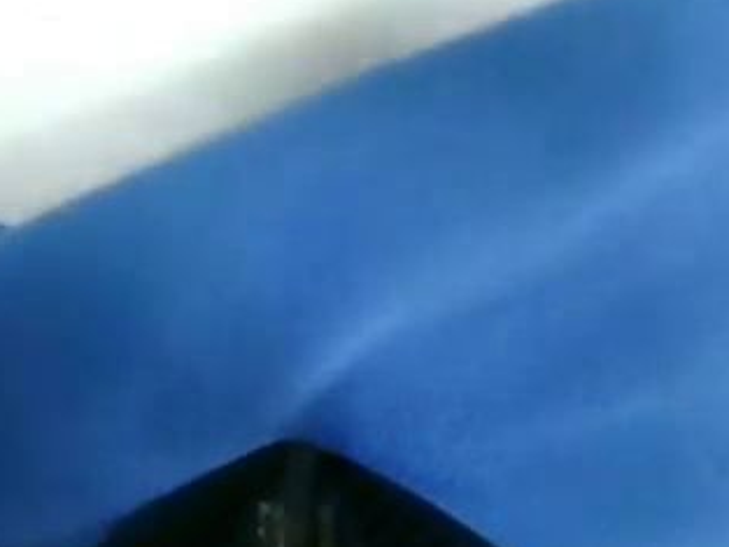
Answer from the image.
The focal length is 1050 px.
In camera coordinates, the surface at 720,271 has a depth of 5 inches.
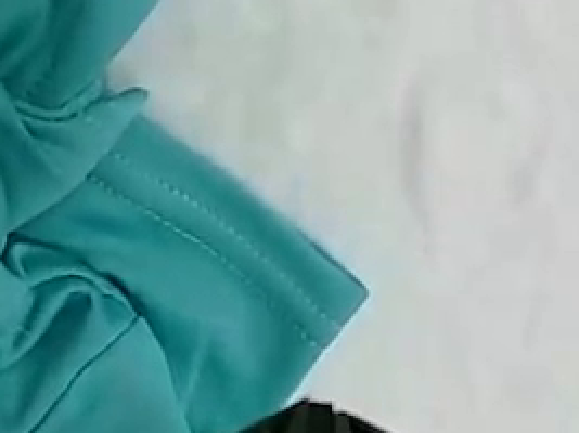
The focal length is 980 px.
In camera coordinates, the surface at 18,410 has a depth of 8 inches.
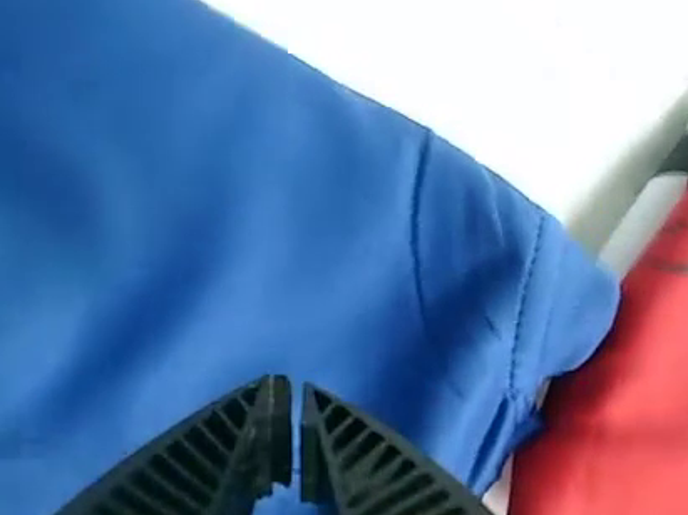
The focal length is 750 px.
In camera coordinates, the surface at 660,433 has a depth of 7 inches.
